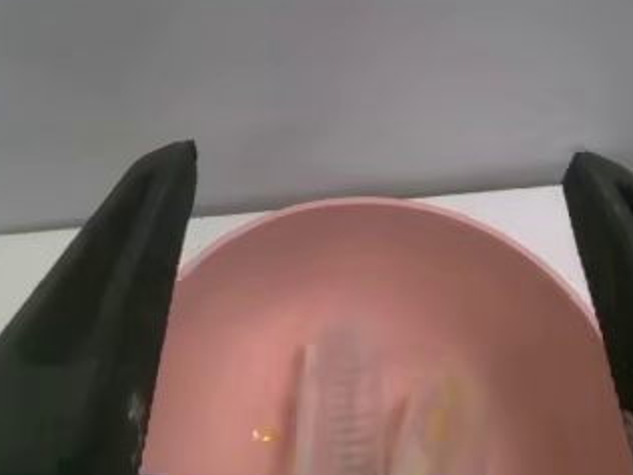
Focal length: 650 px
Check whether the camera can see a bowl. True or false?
True
